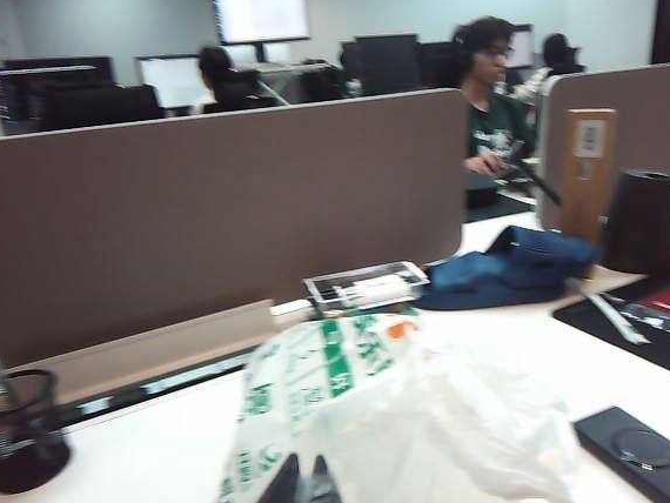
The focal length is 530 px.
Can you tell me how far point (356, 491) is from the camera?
382 millimetres

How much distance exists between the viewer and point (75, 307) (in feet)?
2.497

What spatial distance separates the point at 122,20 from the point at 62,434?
173.97 inches

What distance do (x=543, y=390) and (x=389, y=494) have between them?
0.723ft

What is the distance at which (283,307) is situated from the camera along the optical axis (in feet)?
3.117

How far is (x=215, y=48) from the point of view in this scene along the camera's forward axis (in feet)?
10.670

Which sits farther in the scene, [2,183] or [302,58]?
[302,58]

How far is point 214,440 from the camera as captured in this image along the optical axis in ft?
2.040

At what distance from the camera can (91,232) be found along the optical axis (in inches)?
29.23

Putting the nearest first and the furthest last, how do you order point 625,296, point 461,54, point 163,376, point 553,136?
point 163,376, point 625,296, point 553,136, point 461,54

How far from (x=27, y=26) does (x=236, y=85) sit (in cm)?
199.6

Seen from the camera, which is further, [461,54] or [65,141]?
[461,54]

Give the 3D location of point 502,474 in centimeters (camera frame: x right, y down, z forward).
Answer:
(9.7, 12.9, 30.4)

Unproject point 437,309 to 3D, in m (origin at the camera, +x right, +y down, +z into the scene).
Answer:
(0.172, 0.097, 0.883)

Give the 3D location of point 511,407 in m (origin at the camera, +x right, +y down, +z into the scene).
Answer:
(0.170, 0.149, 0.504)

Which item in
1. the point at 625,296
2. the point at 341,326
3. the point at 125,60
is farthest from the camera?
the point at 125,60

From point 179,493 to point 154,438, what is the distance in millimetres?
108

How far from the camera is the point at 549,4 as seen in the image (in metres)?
5.136

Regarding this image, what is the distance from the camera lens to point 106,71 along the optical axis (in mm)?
3891

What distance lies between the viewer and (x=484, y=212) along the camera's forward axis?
1.376 m

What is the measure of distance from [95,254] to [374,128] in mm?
467

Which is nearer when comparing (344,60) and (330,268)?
(330,268)

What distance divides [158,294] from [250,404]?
1.259ft
